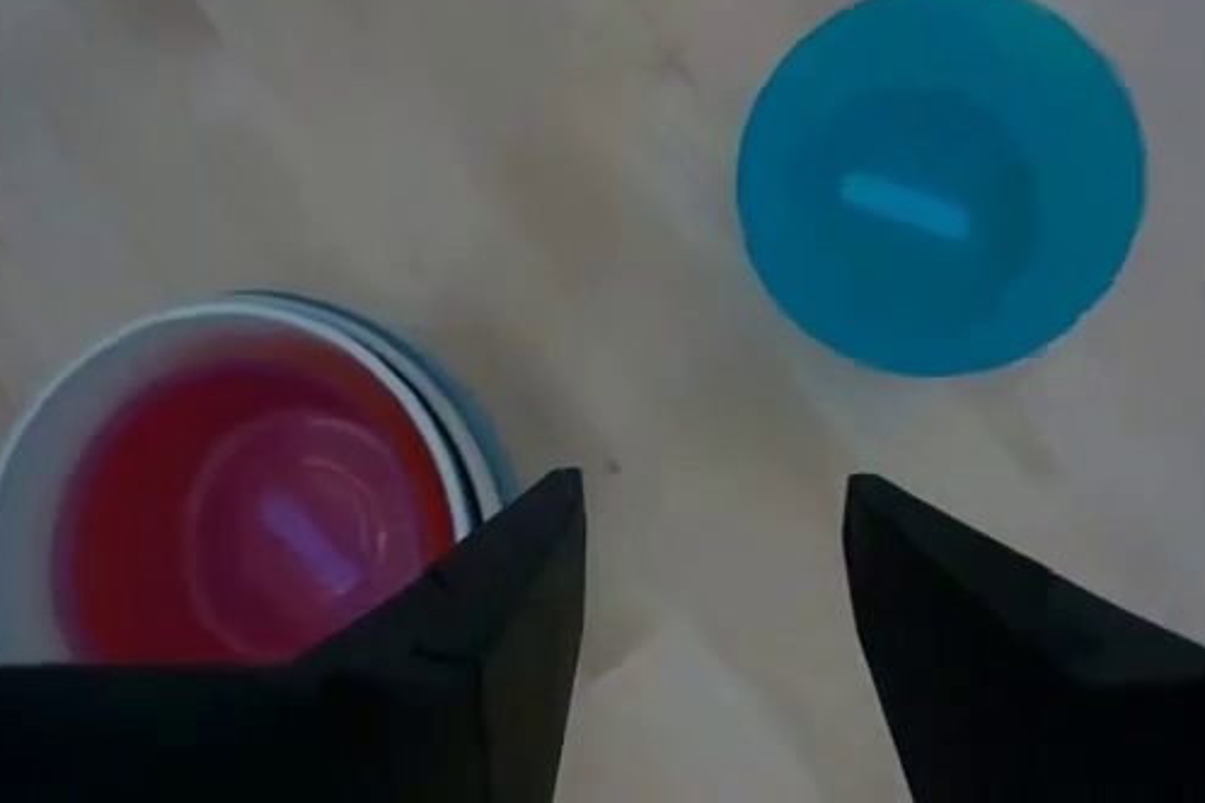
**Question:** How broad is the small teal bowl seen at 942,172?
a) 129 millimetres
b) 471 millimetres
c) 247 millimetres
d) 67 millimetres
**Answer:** a) 129 millimetres

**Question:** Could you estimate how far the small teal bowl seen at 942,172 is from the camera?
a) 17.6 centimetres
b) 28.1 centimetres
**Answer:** b) 28.1 centimetres

